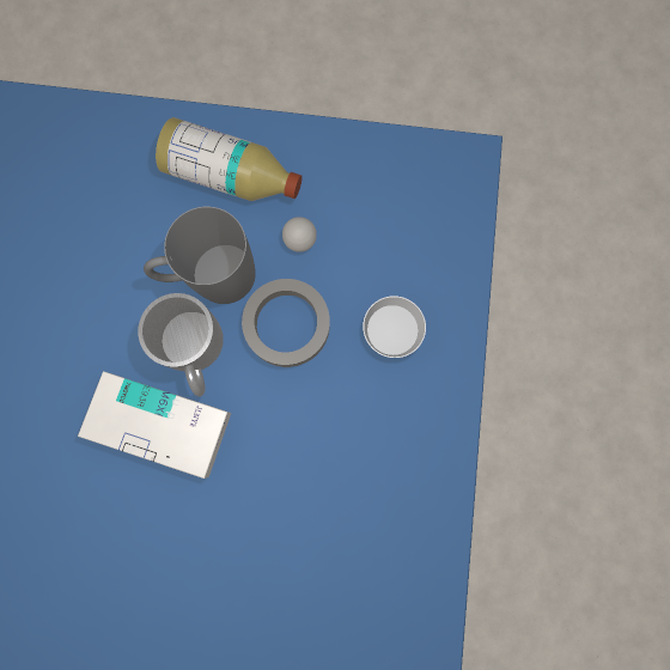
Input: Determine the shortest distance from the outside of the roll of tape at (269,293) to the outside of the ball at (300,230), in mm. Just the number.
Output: 37
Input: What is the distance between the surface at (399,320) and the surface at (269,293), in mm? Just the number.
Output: 162
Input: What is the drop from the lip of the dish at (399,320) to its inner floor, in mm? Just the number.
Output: 22
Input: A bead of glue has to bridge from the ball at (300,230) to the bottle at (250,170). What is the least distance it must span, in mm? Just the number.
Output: 23
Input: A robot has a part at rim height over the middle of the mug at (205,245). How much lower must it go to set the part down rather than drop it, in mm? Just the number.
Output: 111
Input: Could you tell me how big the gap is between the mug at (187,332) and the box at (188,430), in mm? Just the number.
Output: 9
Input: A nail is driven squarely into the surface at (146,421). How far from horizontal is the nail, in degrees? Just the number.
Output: 90
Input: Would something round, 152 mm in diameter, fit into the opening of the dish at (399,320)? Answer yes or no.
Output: no
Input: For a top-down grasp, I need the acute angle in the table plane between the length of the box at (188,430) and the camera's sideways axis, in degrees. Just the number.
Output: 18
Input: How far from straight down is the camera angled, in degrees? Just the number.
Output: 10
